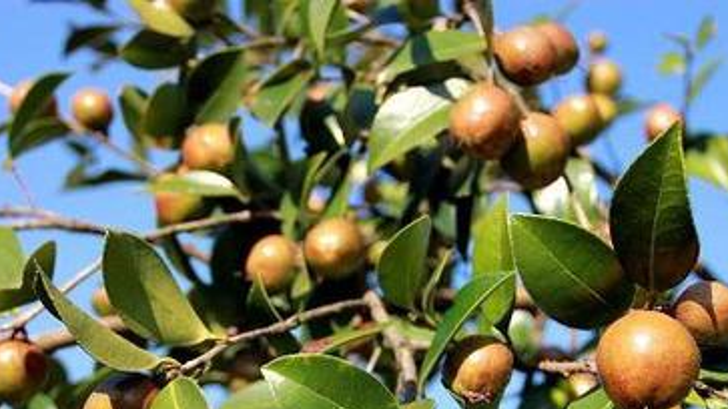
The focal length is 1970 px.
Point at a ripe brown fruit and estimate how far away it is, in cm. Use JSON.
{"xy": [646, 361], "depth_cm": 66.1}
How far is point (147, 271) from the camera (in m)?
0.780
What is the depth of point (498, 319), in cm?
78.4
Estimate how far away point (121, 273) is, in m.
0.770
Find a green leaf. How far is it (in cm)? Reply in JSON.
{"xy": [654, 217], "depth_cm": 68.3}
